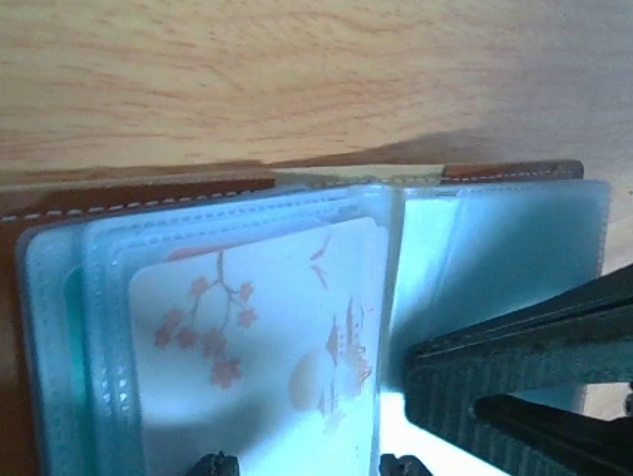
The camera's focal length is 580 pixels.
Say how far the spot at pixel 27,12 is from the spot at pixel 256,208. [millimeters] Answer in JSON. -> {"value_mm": 41}
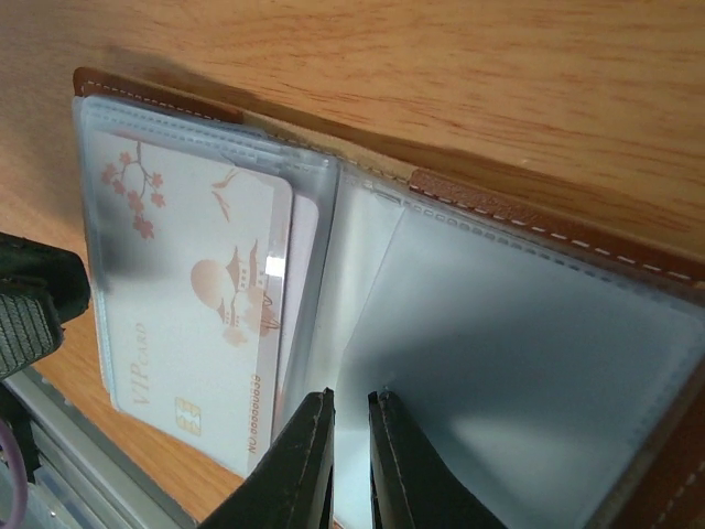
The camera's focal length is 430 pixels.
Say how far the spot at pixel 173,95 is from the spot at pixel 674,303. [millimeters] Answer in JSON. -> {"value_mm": 114}
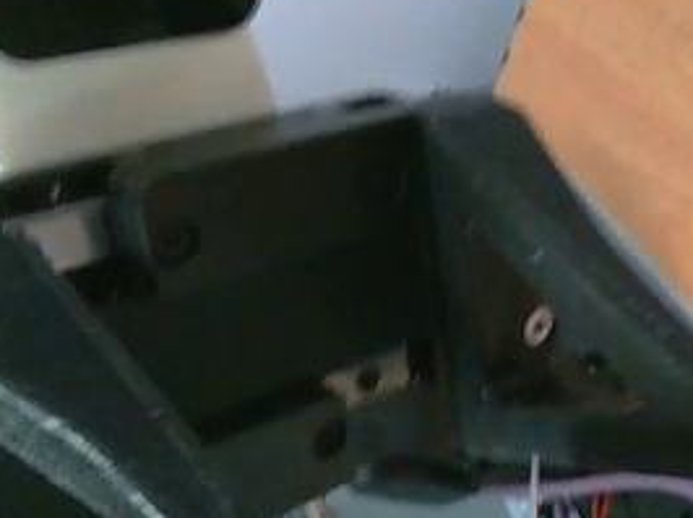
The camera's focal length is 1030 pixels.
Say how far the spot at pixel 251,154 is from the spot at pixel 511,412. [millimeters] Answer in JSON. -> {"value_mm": 63}
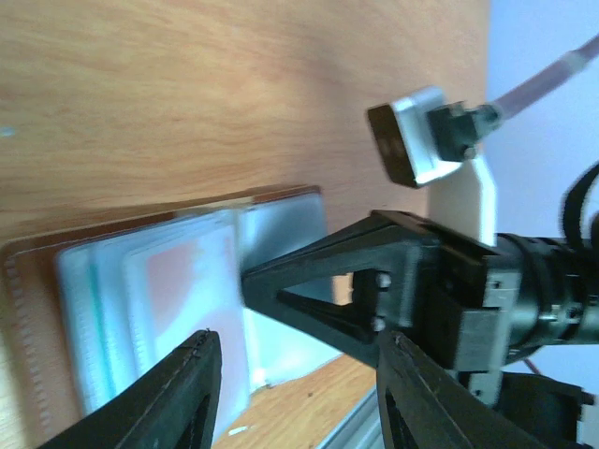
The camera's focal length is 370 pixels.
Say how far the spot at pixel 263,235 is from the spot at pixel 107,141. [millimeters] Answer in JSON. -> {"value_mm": 78}
